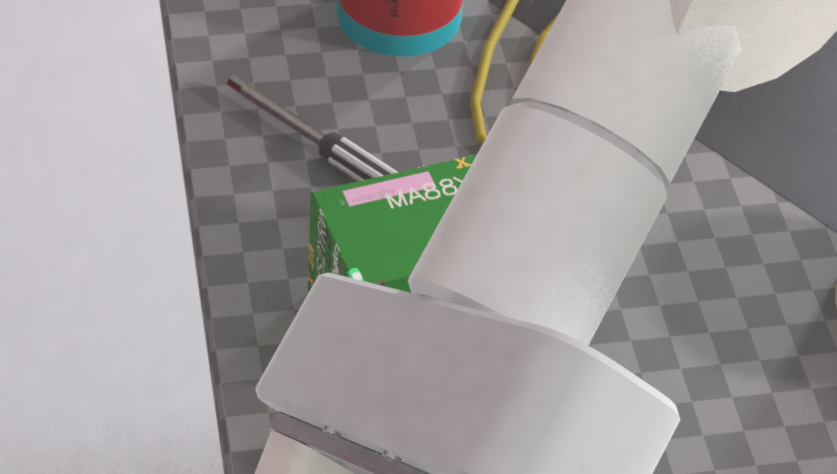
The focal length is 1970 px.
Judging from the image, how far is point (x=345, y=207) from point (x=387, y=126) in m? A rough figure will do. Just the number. 0.15
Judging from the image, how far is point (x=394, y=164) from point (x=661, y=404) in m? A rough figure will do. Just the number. 0.56
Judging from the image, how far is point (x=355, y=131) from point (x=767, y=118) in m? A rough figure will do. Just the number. 0.22
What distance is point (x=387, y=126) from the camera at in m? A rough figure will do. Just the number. 1.02
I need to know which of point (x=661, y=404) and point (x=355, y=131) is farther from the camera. point (x=355, y=131)
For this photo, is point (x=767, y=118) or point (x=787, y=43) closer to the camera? point (x=787, y=43)
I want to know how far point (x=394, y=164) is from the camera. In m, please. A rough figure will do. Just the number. 1.01
